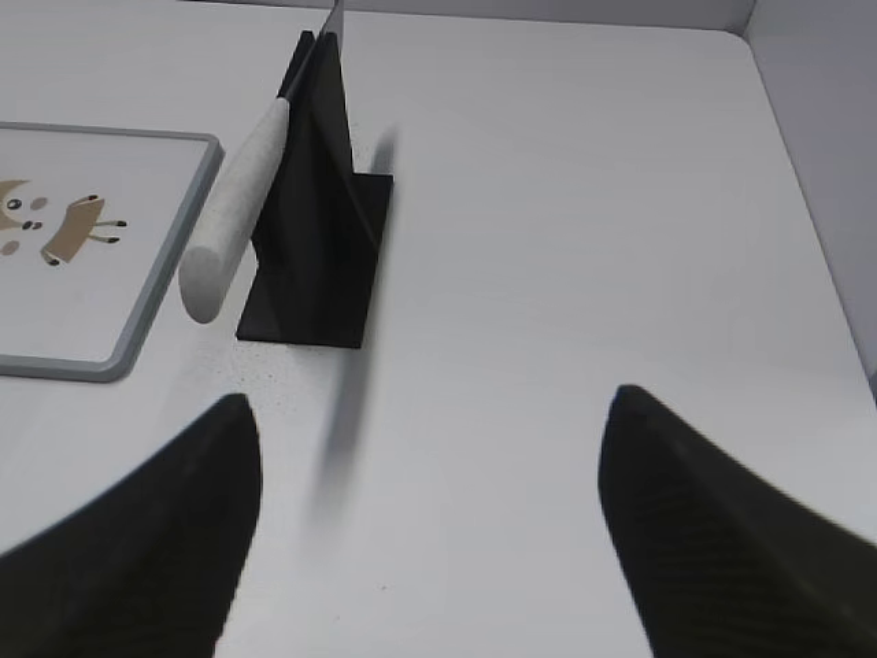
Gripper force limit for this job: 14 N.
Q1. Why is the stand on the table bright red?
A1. The stand isn't red; it's black.

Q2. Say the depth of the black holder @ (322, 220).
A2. 407 millimetres.

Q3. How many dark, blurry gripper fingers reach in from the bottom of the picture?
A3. Two fingers

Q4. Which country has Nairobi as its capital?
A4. Kenya

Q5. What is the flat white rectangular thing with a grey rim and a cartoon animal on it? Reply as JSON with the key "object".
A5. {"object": "board or tray"}

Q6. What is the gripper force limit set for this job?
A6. 14 N

